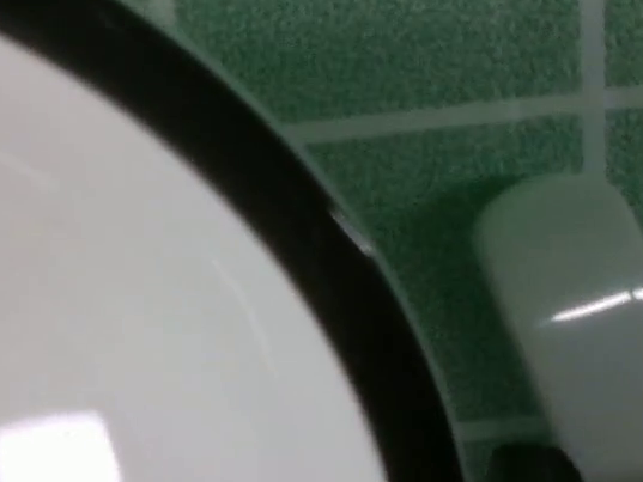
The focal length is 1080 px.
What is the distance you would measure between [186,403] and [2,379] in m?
0.020

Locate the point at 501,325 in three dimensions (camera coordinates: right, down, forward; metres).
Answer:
(0.021, 0.010, 0.125)

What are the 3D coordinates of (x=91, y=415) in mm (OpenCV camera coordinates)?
(-25, 19, 117)

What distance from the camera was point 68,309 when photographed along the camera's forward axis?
0.370ft

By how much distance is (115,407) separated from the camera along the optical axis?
116 millimetres

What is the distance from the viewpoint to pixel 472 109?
0.119m

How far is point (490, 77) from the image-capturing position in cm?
11.9

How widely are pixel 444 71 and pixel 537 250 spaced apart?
0.022m

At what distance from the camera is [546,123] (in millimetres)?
120

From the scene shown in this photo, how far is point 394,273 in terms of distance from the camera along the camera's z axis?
0.123m

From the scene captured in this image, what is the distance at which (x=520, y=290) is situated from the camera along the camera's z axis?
0.119 m

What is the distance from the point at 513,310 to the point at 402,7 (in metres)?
0.035

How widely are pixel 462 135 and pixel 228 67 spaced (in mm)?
27

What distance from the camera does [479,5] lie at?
0.382 feet

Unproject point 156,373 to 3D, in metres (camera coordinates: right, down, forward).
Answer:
(-0.017, 0.014, 0.113)

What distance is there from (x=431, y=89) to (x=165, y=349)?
4.0 cm

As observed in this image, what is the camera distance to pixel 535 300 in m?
0.118

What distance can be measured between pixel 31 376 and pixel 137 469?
0.015m
